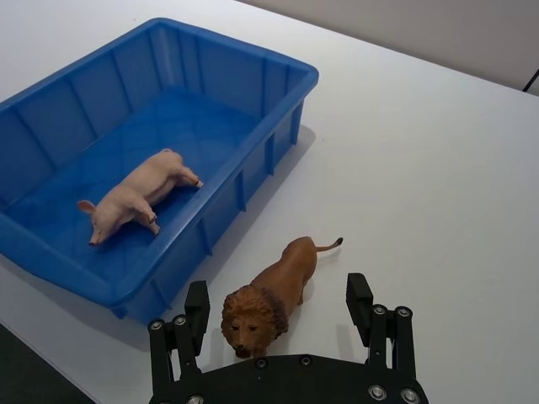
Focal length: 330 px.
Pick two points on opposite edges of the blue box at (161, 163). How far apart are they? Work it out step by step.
Actual size ≈ 18.1 cm
Opposite edges: (49, 76), (234, 219)
Size in the image = sqrt((234 - 49)^2 + (219 - 76)^2) = 234 px
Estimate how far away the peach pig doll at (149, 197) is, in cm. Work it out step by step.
Actual size ≈ 8.5 cm
Opposite edges: (92, 234), (192, 171)
Size in the image = sqrt((192 - 92)^2 + (234 - 171)^2) = 118 px
Distance = focal length * actual size / size in the image = 330 * 8.5 / 118 = 23.8 cm
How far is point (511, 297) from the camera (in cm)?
23.7
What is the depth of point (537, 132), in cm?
35.2
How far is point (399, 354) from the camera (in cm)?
13.2
